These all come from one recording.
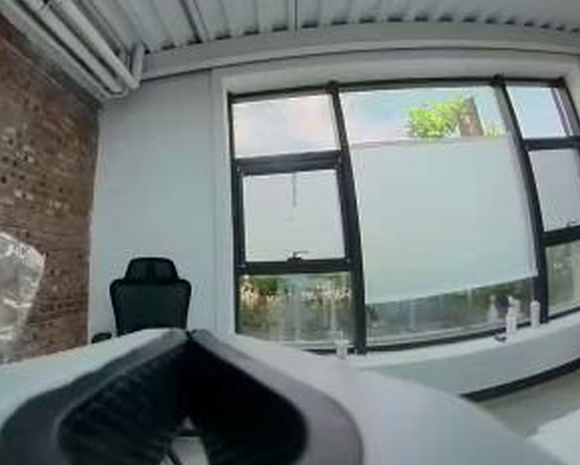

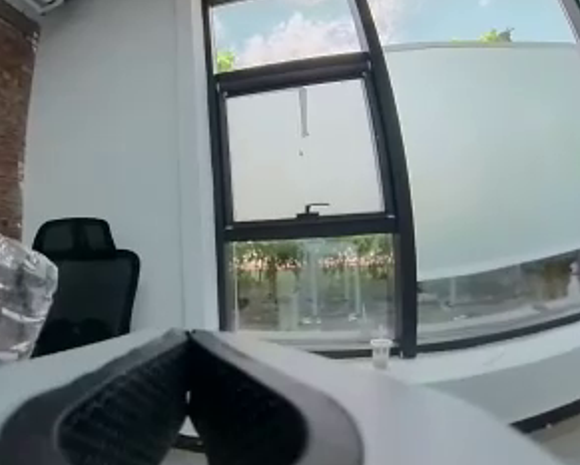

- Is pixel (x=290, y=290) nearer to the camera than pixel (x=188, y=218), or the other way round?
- Pixel (x=188, y=218)
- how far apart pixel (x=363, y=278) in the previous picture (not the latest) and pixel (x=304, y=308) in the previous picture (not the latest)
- 0.50 meters
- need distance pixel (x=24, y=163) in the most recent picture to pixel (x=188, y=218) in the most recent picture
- 1.12 meters
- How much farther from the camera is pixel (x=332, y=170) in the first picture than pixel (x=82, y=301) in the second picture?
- 1.48 meters
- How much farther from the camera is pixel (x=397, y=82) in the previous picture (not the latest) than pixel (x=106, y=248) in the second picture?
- 1.52 meters
